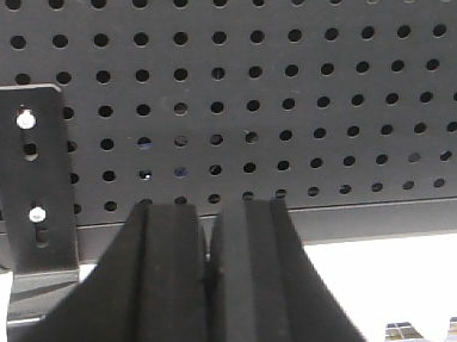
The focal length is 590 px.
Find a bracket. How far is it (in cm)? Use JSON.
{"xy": [25, 120], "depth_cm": 24.0}
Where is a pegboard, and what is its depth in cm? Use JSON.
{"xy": [317, 43], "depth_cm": 24.8}
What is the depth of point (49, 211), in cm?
25.9
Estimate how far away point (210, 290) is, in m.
0.09
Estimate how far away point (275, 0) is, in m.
0.24
